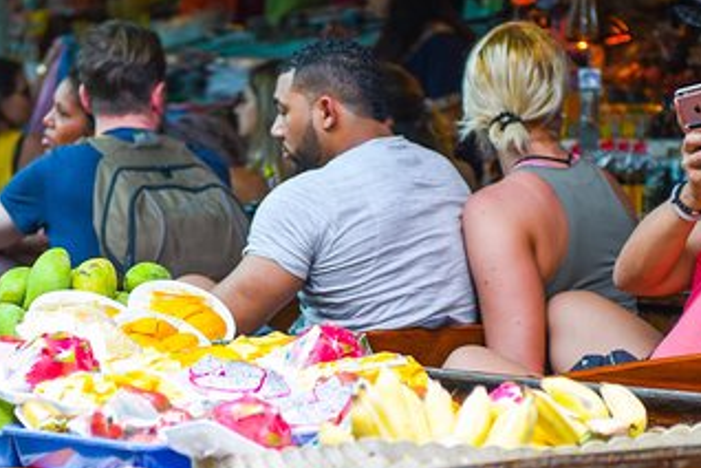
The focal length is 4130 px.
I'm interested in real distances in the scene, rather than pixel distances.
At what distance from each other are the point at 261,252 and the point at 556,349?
0.78 metres

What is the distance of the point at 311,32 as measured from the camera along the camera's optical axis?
65.4 ft

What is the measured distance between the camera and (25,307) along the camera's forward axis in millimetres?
9497

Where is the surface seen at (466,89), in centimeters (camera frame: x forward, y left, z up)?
(1086, -30, 38)

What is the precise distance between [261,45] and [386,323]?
9697mm

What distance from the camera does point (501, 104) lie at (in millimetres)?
10603

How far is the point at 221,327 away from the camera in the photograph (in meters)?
8.88

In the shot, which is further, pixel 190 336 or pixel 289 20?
pixel 289 20

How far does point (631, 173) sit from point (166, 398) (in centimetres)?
804

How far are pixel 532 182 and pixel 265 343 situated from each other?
241cm

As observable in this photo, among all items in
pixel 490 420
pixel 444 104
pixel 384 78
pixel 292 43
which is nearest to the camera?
pixel 490 420

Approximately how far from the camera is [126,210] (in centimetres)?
1163

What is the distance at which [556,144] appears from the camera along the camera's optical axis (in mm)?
10761

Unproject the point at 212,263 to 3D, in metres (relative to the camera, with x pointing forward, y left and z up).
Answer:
(11.87, 0.40, -0.09)

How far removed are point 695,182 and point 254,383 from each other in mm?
1833

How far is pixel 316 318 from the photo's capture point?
10826 mm

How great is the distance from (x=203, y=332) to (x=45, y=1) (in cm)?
1437

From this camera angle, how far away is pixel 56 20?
22892mm

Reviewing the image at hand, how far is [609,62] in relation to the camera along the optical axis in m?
16.6

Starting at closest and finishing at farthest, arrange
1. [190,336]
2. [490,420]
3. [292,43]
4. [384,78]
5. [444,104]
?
[490,420] → [190,336] → [384,78] → [444,104] → [292,43]

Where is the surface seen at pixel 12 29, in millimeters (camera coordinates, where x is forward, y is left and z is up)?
(23556, 1931, 1164)

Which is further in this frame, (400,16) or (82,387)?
(400,16)
